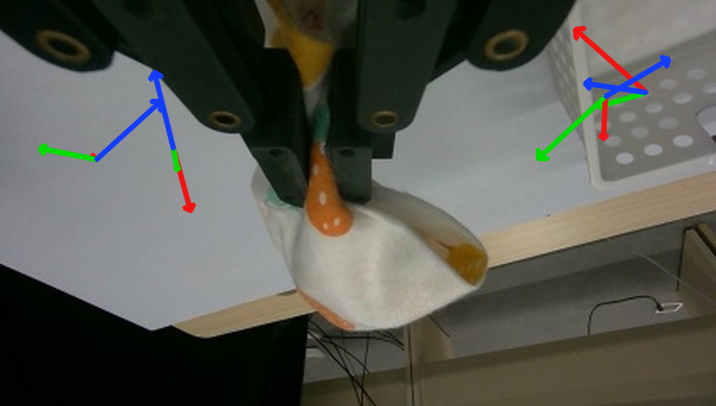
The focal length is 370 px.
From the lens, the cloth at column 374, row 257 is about 11.1 centimeters away.
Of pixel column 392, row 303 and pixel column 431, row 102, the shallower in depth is pixel column 392, row 303.
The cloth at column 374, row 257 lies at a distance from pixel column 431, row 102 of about 18.8 centimeters.
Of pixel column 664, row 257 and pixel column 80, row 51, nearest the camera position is pixel column 80, row 51.
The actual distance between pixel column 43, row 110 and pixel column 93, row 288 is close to 30.0 centimeters.
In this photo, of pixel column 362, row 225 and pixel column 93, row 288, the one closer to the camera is pixel column 362, row 225.
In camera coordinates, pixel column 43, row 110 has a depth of 28.5 centimeters.
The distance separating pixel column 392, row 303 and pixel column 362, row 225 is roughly 2.8 centimeters.
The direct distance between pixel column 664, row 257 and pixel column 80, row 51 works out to 202.7 centimeters.
